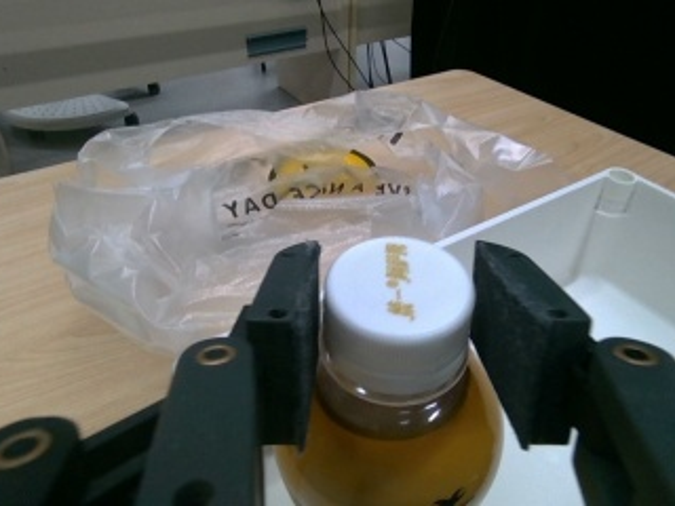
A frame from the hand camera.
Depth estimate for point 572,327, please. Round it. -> about 0.07 m
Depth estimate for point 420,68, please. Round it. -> about 1.53 m
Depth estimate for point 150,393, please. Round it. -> about 0.26 m
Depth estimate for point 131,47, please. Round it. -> about 1.29 m
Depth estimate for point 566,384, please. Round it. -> about 0.07 m
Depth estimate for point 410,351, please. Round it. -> about 0.07 m
